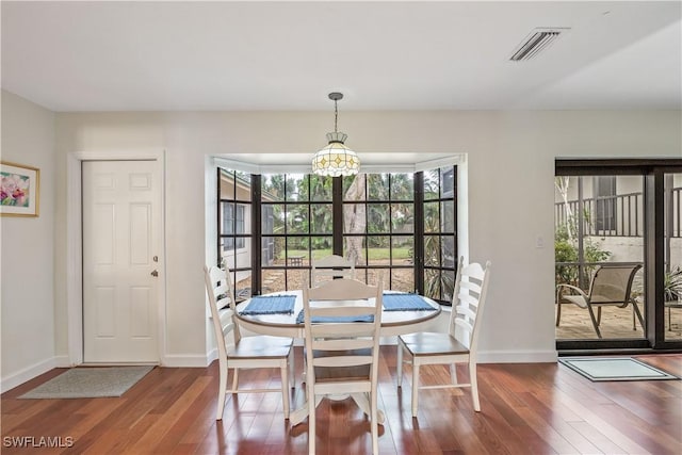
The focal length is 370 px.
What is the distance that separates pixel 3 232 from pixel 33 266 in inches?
16.8

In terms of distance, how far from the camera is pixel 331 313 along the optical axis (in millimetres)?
1935

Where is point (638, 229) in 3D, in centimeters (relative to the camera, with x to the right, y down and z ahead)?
(308, 2, 379)

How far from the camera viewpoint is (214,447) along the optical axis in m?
2.13

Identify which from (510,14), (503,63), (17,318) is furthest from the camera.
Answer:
(17,318)

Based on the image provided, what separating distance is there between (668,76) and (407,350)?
2865 millimetres

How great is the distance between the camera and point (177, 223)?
11.4 ft

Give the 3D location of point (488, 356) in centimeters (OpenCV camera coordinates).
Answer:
(142, 124, 352)

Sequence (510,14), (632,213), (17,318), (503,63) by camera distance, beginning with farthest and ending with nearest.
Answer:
(632,213) → (17,318) → (503,63) → (510,14)

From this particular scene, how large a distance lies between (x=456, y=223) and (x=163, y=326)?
3.02m

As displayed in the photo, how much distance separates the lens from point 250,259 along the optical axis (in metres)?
4.03

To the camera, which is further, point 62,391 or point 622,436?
point 62,391

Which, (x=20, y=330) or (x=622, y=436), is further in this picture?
(x=20, y=330)

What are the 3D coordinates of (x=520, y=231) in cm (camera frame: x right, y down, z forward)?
(173, 4, 354)

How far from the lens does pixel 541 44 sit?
2260 millimetres

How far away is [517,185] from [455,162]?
625 millimetres

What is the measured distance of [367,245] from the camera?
4.05 meters

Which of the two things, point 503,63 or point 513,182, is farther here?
point 513,182

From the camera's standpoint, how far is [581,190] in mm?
3793

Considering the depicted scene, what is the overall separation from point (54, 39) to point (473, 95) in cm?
299

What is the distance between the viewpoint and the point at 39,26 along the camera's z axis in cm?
203

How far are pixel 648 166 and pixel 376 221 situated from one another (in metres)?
2.79

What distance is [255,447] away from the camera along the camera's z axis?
2.13m
